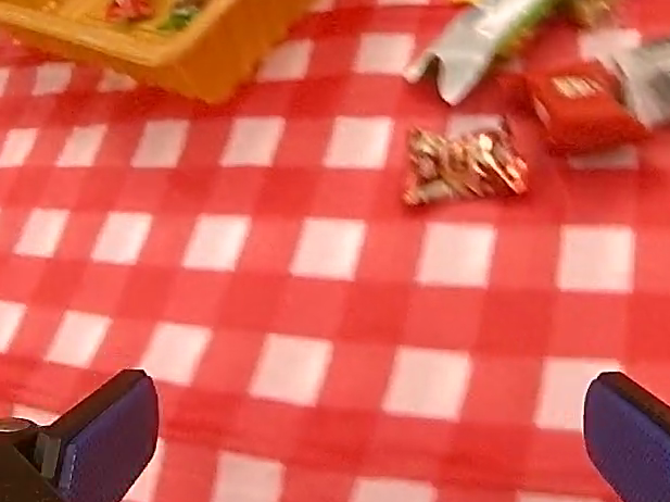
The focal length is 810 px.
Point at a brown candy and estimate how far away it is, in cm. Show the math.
Location: (449, 165)
Edge pixels: (410, 168), (525, 161)
Size in the image = sqrt((525 - 410)**2 + (168 - 161)**2) = 115 px
True size ~ 4.6 cm
Distance = focal length * true size / size in the image = 810 * 4.6 / 115 = 32.4 cm
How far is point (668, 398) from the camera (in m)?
0.252
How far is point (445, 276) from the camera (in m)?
0.311
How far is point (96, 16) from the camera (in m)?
0.507
